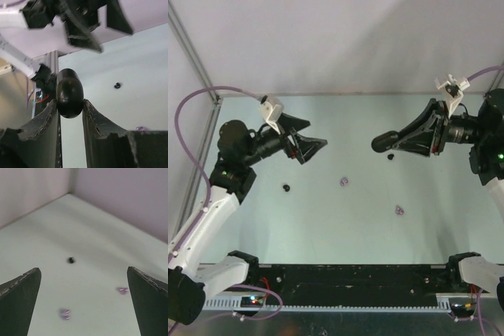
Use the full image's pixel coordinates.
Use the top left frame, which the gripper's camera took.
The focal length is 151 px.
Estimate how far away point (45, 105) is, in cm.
68.2
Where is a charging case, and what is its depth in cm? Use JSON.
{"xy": [70, 87], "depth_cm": 12.6}
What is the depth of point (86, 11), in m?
0.331
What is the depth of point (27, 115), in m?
0.684
